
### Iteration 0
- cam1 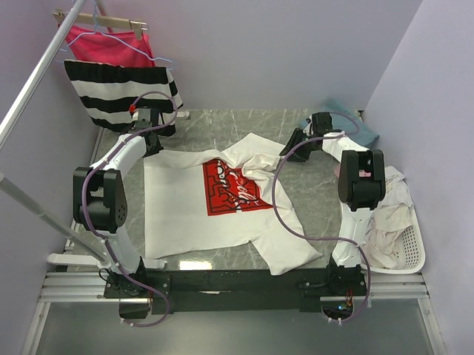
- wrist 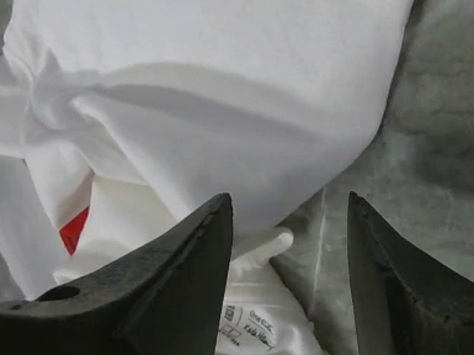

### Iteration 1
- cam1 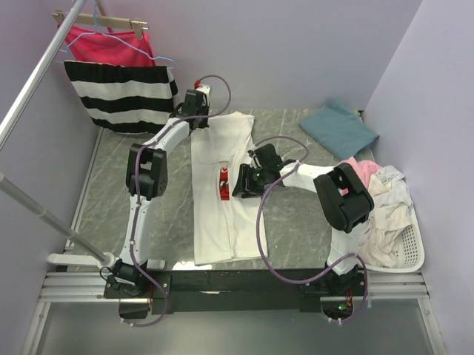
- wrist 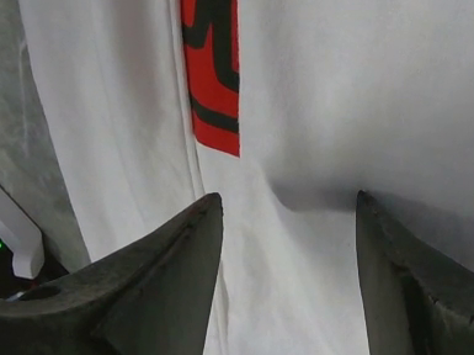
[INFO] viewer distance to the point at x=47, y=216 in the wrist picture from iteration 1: 40.9 centimeters
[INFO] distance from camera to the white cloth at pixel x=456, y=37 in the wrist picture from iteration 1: 10.3 centimeters
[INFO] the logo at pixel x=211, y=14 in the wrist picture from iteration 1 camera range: 15.6 centimeters
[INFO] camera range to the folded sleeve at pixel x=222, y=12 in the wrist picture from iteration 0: 17.6 centimeters
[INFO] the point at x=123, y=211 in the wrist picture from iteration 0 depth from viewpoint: 24.7 centimeters
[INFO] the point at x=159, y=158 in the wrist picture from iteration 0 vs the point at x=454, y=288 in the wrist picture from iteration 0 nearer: The point at x=454, y=288 in the wrist picture from iteration 0
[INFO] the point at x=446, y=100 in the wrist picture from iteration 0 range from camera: 12.9 centimeters
